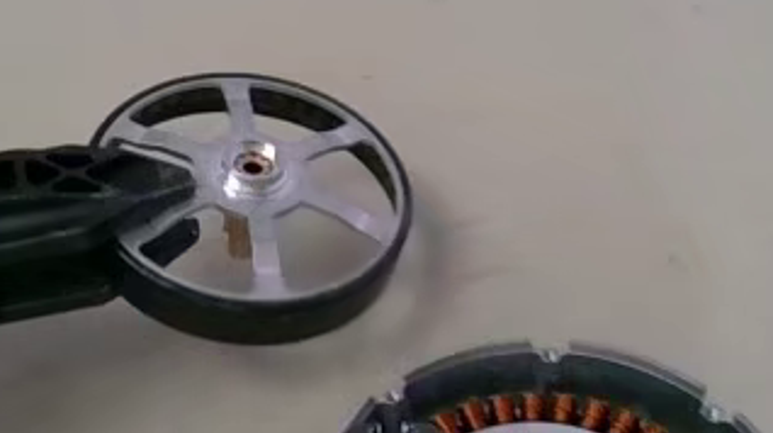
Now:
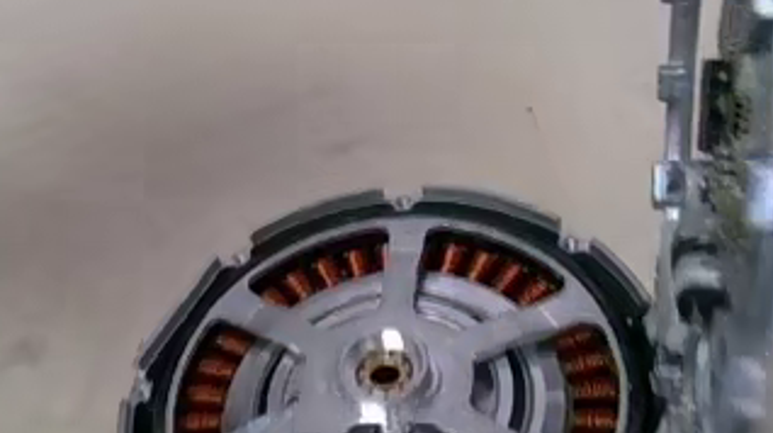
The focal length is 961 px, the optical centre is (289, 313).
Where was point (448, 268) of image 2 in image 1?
[590, 424]
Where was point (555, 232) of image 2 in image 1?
[699, 399]
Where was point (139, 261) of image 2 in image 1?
[290, 380]
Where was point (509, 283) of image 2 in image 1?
out of view
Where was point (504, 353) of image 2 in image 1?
out of view
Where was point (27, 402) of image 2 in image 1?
out of view
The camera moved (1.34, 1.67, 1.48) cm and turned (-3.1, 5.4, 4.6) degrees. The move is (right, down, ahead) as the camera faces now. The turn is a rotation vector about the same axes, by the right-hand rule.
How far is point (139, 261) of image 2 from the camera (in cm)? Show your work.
Same point in image 1: (290, 380)
Lens distortion: small
With the camera's turn undone = (290, 380) rotated by (3.1, -5.4, -4.6) degrees = (203, 331)
Shift in y = 331 - 261 = 70 px
Pixels from centre = 331 - 313 = 18 px
Depth = (focal length * move down - pixels from centre * move ahead) / shift = (961 * 1.67 - 18 * 1.48) / 70 = (1604.87 - 26.64) / 70 = 1578.23 / 70 = 22.5 cm
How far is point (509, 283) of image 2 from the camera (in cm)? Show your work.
Same point in image 1: out of view, so can't triangulate
Depth: about 16.4 cm
